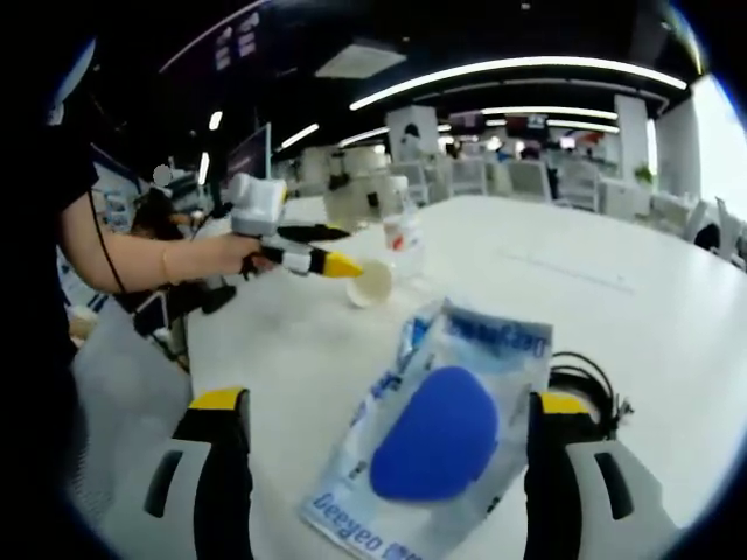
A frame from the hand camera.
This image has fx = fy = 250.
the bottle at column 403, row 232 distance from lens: 36.9 centimeters
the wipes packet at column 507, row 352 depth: 16.6 centimeters
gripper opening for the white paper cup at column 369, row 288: 6.5 centimeters
